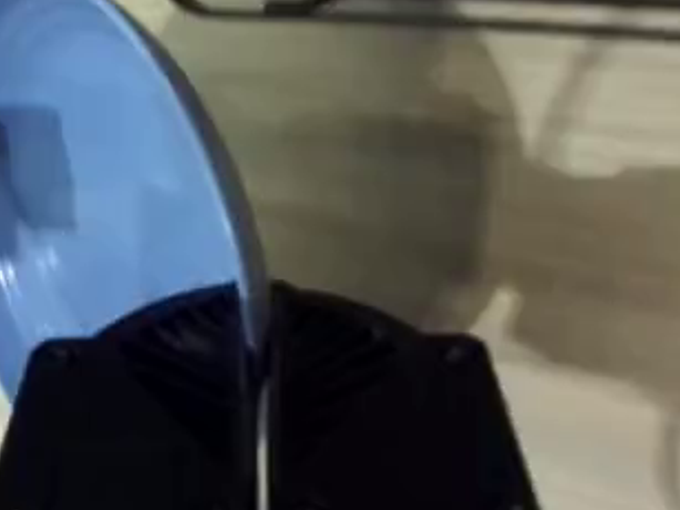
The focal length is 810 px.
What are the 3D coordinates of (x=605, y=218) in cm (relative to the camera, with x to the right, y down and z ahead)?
(9.2, -1.3, 29.5)

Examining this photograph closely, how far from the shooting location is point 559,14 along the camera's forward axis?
0.932ft

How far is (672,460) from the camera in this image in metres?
0.307

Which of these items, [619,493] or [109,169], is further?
[619,493]

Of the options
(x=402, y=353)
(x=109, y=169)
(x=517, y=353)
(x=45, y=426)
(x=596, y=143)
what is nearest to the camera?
(x=45, y=426)

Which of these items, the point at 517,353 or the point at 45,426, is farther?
the point at 517,353

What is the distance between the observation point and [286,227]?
347 millimetres

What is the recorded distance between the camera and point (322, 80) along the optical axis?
1.065ft

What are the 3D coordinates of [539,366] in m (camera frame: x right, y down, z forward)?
(0.074, 0.042, 0.318)

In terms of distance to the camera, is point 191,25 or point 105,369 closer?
point 105,369

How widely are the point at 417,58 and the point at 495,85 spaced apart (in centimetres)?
3.1

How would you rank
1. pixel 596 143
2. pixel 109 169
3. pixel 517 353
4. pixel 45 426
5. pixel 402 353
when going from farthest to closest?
pixel 517 353
pixel 596 143
pixel 109 169
pixel 402 353
pixel 45 426

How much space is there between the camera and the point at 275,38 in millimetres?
328

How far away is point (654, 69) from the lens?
27.7cm

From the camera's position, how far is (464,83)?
30.3cm

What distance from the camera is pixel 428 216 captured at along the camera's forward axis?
0.321m

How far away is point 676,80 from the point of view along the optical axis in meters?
0.276

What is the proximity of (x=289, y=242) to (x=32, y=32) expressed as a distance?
160mm

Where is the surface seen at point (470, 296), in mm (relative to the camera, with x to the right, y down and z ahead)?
(50, 16, 322)

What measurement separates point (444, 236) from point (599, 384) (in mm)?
78

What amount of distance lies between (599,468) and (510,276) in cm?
7.9

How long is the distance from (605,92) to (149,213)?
0.163 meters

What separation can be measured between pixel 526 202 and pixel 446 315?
0.055 metres
